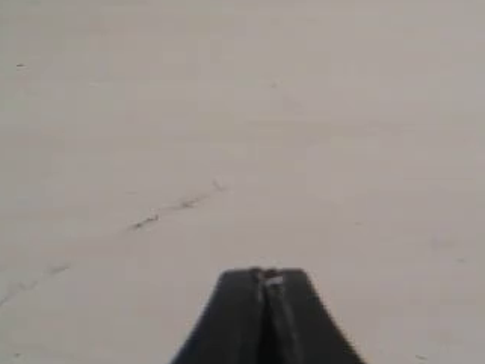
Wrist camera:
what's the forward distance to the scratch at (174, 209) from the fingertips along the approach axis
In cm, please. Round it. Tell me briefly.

About 25 centimeters, forward only.

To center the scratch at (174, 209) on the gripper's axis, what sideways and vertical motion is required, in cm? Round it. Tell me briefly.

Go 4 centimeters left and 11 centimeters down.

